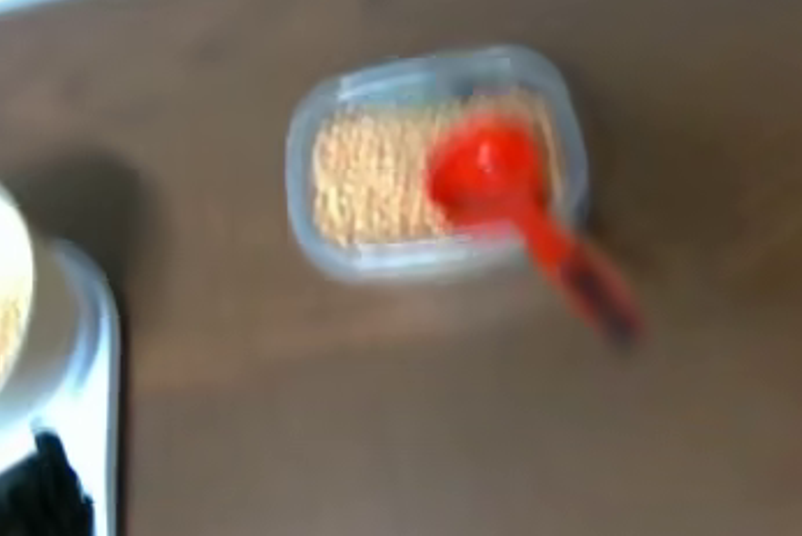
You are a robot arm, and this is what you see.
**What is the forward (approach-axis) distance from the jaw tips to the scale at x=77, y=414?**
271 mm

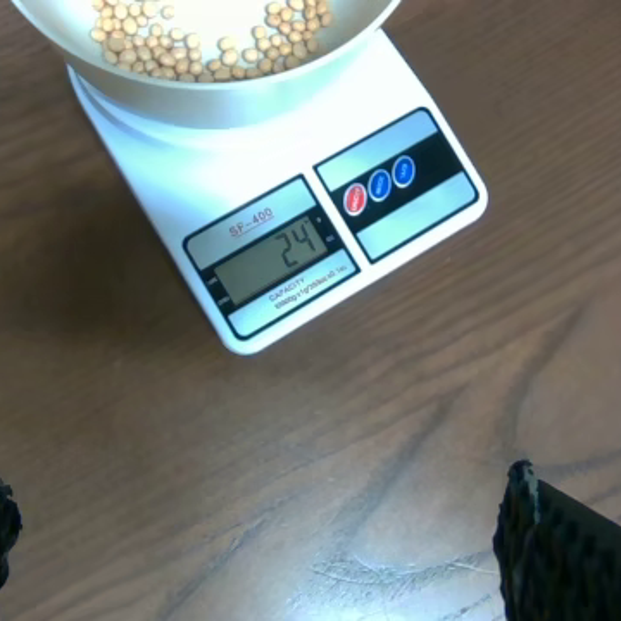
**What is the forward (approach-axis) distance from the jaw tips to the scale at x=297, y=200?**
192 mm

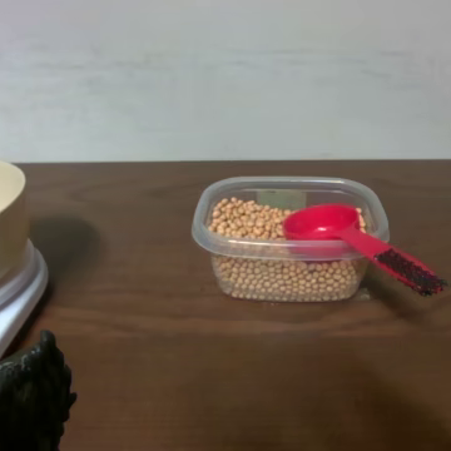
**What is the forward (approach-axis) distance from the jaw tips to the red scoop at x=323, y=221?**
249 mm

